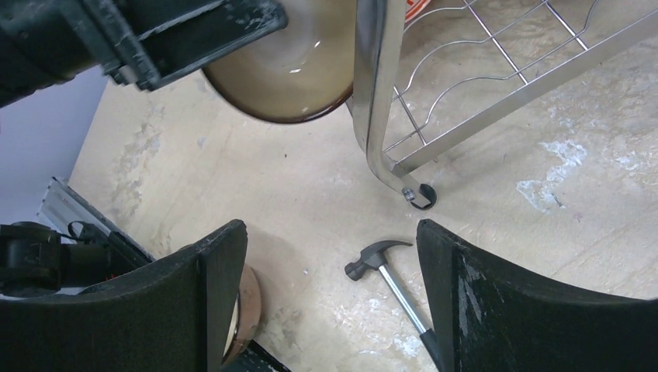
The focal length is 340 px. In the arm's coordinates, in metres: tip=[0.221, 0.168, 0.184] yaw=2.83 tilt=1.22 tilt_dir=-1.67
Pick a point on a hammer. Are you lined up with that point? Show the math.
Hammer: at (373, 261)
Going straight down, the gripper lands at: (435, 252)
Gap right in the picture ≈ -0.053 m
Gap up in the picture ≈ -0.006 m
Picture right, in the arm's axes = (cos(yaw), sin(yaw)) = (cos(2.83), sin(2.83)) = (-0.952, 0.307)
Picture up, in the arm's axes = (-sin(yaw), cos(yaw)) = (-0.307, -0.952)
Move = gap right · picture right + gap up · picture up = -0.053 · (-0.952, 0.307) + (-0.006) · (-0.307, -0.952) = (0.052, -0.011) m
Target = tip + move = (0.221, 0.168) + (0.052, -0.011) = (0.273, 0.157) m
Length of the move = √(0.052² + (-0.011)²) = 0.053 m
Lined up (within 0.02 m)? 0.053 ≥ 0.02, so no
